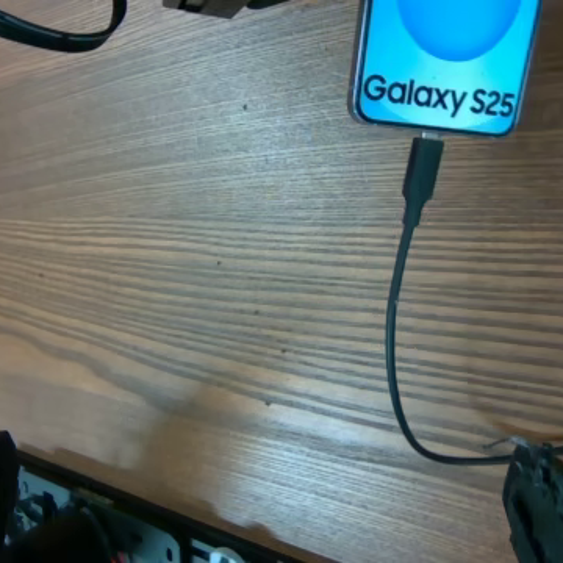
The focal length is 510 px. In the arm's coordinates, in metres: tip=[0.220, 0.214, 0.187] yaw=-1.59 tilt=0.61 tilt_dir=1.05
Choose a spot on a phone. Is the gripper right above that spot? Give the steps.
Phone: at (443, 57)
Going straight down, the gripper lands at: (465, 301)
Error right in the picture ≈ 0.002 m
Error up in the picture ≈ 0.100 m
Picture right, in the arm's axes = (cos(yaw), sin(yaw)) = (cos(-1.59), sin(-1.59)) = (-0.019, -1.000)
Picture up, in the arm's axes = (-sin(yaw), cos(yaw)) = (1.000, -0.019)
Move = error right * picture right + error up * picture up = 0.002 * (-0.019, -1.000) + 0.100 * (1.000, -0.019) = (0.100, -0.004) m
Target = tip + move = (0.220, 0.214) + (0.100, -0.004) = (0.320, 0.210) m
Length of the move = sqrt(0.100^2 + (-0.004)^2) = 0.100 m
Lined up (within 0.02 m)? 0.100 >= 0.02, so no
